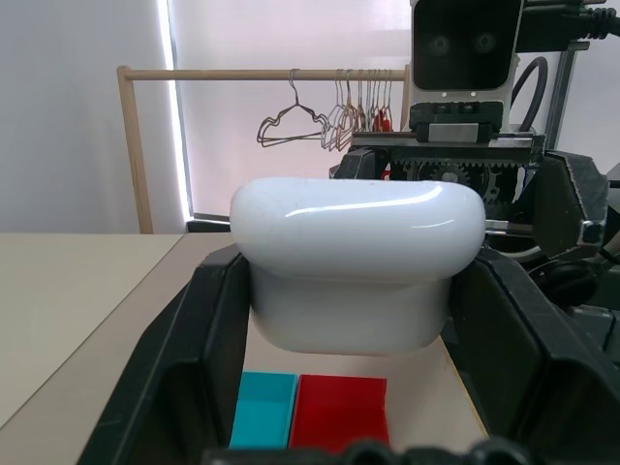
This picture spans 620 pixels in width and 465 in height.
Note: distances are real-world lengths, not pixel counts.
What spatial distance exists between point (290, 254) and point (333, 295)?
1.8 centimetres

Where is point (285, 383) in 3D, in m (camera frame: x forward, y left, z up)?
(0.330, 0.021, -0.129)

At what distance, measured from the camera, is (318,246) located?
0.252 feet

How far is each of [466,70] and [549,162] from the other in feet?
0.165

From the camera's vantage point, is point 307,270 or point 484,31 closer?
point 307,270

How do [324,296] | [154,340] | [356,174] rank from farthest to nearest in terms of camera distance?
1. [356,174]
2. [324,296]
3. [154,340]

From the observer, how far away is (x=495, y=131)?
154mm

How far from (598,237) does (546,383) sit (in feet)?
0.164

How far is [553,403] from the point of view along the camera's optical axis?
0.204ft

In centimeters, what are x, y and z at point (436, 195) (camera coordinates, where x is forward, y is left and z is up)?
(7.8, -2.6, 0.8)

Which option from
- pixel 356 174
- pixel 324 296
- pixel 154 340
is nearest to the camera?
pixel 154 340

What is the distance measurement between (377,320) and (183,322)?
0.046 meters

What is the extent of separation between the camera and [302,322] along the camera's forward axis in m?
0.093

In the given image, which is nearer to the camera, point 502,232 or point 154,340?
point 154,340

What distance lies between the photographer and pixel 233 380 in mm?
78

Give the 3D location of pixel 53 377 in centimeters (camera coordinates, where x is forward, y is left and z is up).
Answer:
(38.9, 26.5, -14.8)

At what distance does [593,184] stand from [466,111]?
0.062 metres

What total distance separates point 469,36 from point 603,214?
90 millimetres

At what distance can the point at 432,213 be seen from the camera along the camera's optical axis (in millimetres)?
75

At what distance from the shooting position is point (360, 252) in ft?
0.250

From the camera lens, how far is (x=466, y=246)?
76mm

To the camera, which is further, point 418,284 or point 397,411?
point 397,411

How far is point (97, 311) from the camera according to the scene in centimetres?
51.8
